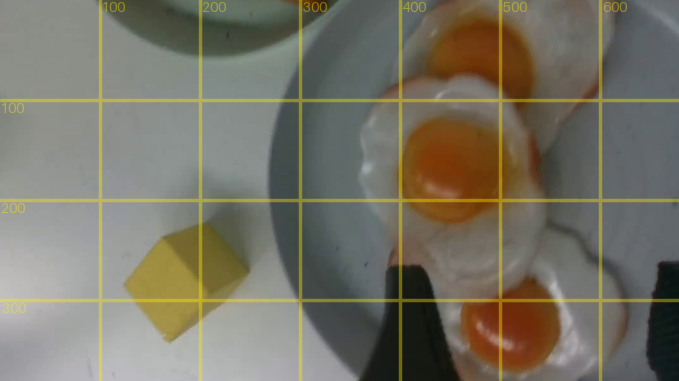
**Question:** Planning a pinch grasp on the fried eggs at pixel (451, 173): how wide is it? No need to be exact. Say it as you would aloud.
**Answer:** Seven centimetres.

